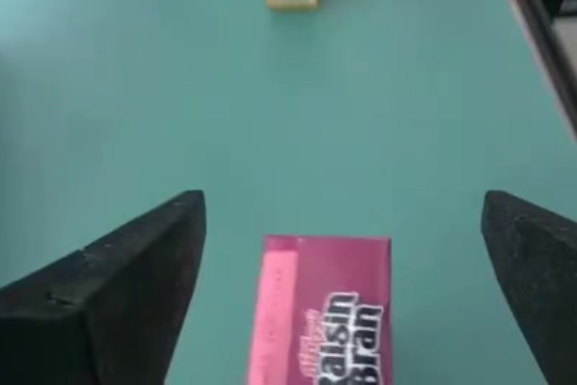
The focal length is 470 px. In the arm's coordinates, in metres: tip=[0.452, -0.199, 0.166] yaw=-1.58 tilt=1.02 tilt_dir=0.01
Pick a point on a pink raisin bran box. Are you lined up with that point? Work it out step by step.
Pink raisin bran box: pixel (320, 340)
Going straight down, the gripper lands at: (343, 274)
Offset right in the image ≈ -0.008 m
Offset up in the image ≈ -0.019 m
Image right, in the arm's axes = (cos(yaw), sin(yaw)) = (cos(-1.58), sin(-1.58)) = (-0.009, -1.000)
Image up, in the arm's axes = (-sin(yaw), cos(yaw)) = (1.000, -0.009)
Move = offset right × image right + offset up × image up = -0.008 × (-0.009, -1.000) + (-0.019) × (1.000, -0.009) = (-0.019, 0.008) m
Goal = tip + move = (0.452, -0.199) + (-0.019, 0.008) = (0.433, -0.191) m
Length of the move = √((-0.019)² + 0.008²) = 0.021 m
Lined up (within 0.02 m)? 0.021 ≥ 0.02, so no
